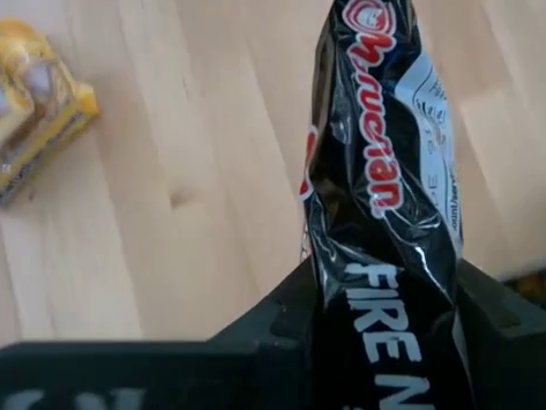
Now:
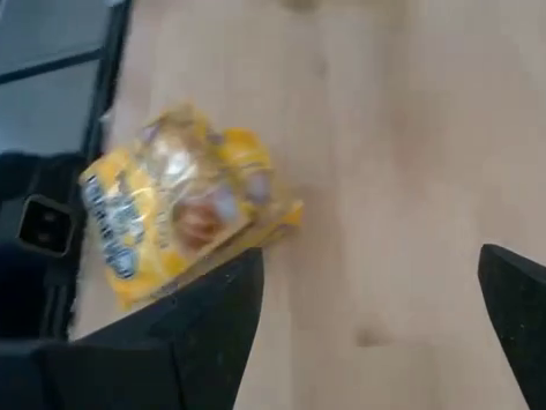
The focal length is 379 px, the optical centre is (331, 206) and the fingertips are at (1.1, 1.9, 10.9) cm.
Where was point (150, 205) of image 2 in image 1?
out of view
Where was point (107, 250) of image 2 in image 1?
out of view
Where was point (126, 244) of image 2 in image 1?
out of view
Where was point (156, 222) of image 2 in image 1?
out of view
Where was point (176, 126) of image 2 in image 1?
out of view
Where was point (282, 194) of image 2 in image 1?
[67, 82]
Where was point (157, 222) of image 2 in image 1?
out of view
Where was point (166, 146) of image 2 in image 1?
out of view
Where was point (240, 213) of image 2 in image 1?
[15, 103]
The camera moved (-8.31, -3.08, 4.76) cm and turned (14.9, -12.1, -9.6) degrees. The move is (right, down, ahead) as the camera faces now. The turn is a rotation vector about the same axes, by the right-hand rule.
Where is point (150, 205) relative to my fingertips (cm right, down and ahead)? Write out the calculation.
In image 1: out of view, so can't triangulate
Depth ≈ 26.2 cm
Right of the camera ≈ -12.7 cm
Down from the camera ≈ -0.1 cm
Offset = (right, down, depth) - fingertips = (-12.7, -0.1, 26.2) - (1.1, 1.9, 10.9) = (-13.8, -2.0, 15.3) cm
Is that point where the fingertips would close? no
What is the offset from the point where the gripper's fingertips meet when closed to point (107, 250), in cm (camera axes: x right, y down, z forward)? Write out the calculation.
In image 1: out of view, so can't triangulate
Depth ≈ 26.2 cm
Right of the camera = (x - centre x) · depth / focal length = (107 - 331) · 26.2 / 379 = -15.5 cm
Down from the camera = (y - centre y) · depth / focal length = (250 - 206) · 26.2 / 379 = 3.0 cm
Offset = (right, down, depth) - fingertips = (-15.5, 3.0, 26.2) - (1.1, 1.9, 10.9) = (-16.6, 1.1, 15.3) cm
Is that point where the fingertips would close? no
